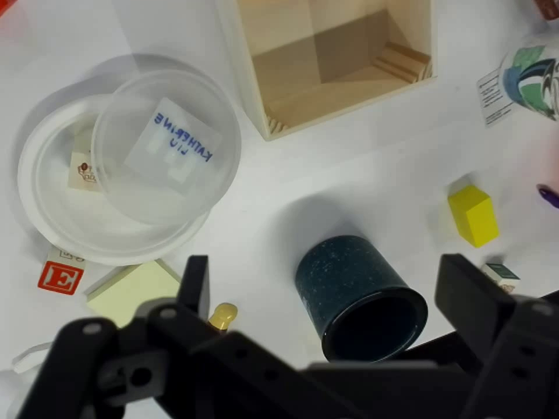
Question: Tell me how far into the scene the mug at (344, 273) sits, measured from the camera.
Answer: approximately 39.8 centimetres

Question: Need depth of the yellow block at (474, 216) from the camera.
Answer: approximately 45.0 centimetres

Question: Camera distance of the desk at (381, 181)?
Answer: approximately 43.2 centimetres

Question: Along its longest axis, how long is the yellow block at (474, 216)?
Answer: approximately 6.8 centimetres

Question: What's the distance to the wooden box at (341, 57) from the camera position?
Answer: approximately 34.6 centimetres

